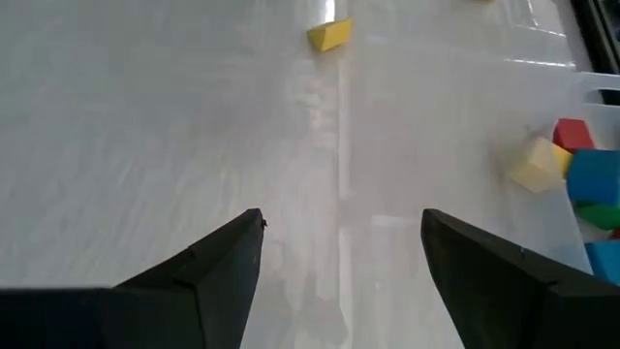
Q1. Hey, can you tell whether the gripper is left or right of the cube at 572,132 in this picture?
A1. Left

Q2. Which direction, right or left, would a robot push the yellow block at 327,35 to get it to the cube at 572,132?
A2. Right

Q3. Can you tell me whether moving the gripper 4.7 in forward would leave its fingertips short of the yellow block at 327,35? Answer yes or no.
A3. Yes

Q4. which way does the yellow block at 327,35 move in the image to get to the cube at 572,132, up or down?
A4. Down

